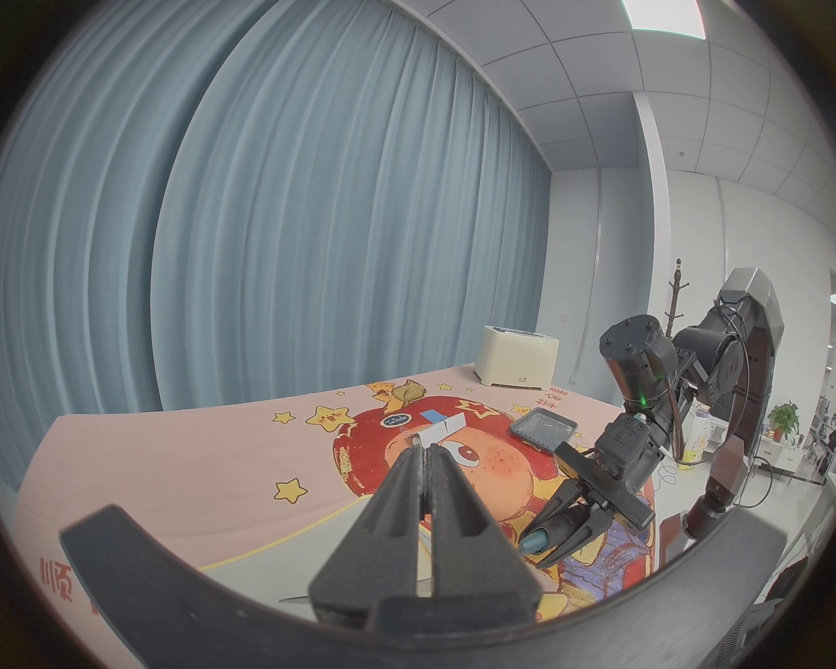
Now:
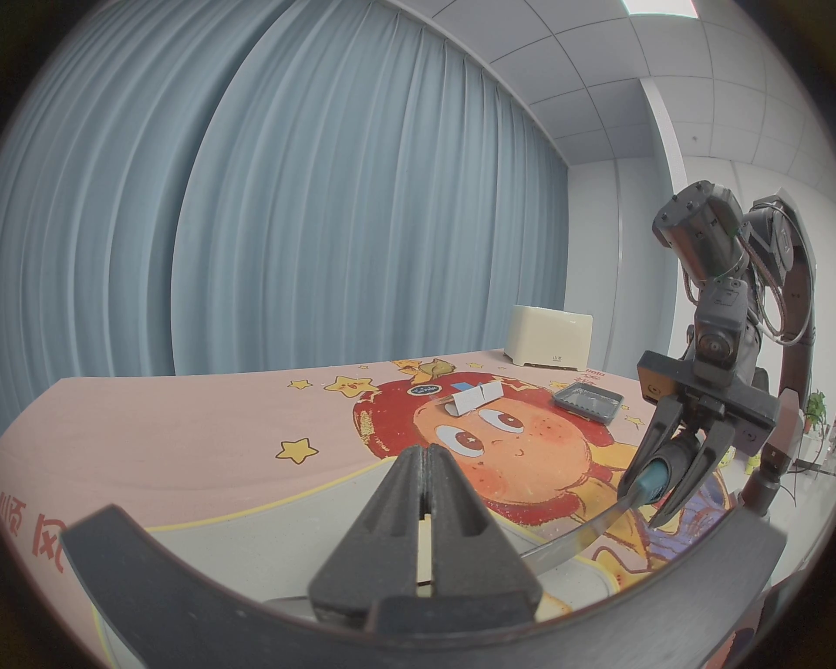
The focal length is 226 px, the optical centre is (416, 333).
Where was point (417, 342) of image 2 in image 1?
[392, 351]
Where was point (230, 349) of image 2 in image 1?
[210, 363]
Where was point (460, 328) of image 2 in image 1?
[436, 333]
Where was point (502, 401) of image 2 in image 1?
[464, 431]
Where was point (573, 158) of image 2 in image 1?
[557, 164]
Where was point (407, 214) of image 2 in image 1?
[386, 223]
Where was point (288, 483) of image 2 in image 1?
[287, 521]
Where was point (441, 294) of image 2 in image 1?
[418, 301]
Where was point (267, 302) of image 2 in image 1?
[245, 314]
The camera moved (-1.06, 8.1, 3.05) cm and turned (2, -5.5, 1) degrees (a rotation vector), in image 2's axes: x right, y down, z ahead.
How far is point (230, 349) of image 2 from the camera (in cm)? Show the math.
In image 1: (210, 363)
Lens distortion: too large to triangulate
Depth by eye ≈ 64.7 cm
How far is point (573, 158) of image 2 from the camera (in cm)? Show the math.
In image 1: (557, 164)
Lens distortion: too large to triangulate
Depth by eye ≈ 197.2 cm
